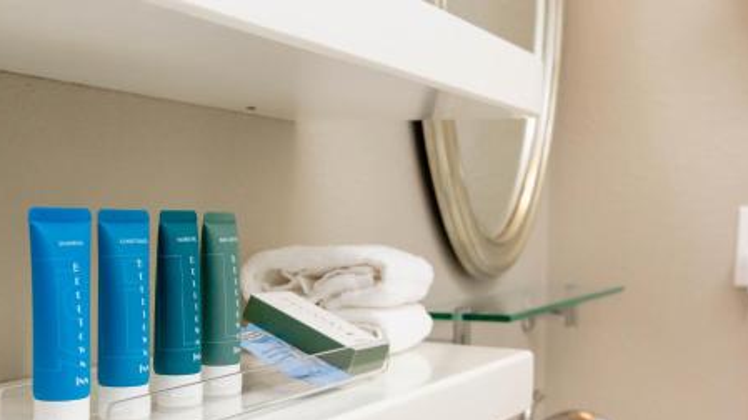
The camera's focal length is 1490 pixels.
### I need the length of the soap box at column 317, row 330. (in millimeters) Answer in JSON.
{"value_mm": 96}

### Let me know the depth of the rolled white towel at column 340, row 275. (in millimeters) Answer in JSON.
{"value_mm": 1059}

